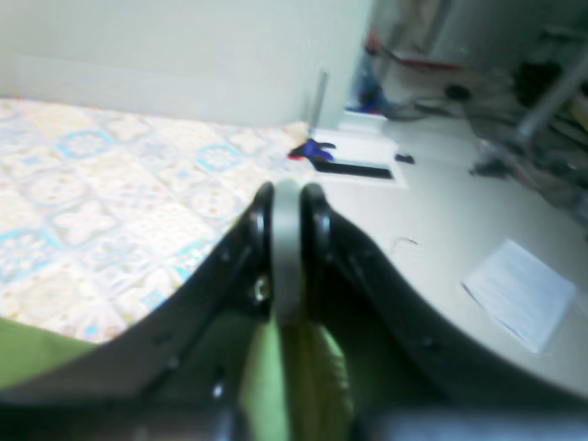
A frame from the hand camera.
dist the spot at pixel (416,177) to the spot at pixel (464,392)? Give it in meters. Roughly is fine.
0.78
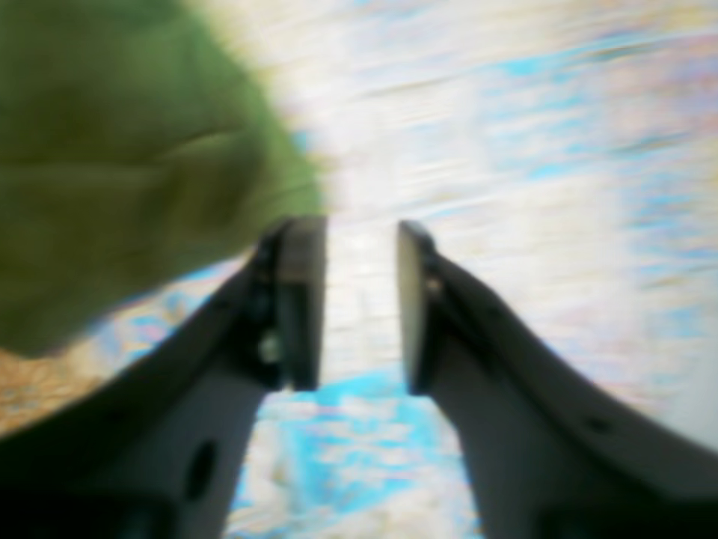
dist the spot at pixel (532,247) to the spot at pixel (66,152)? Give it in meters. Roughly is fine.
0.28
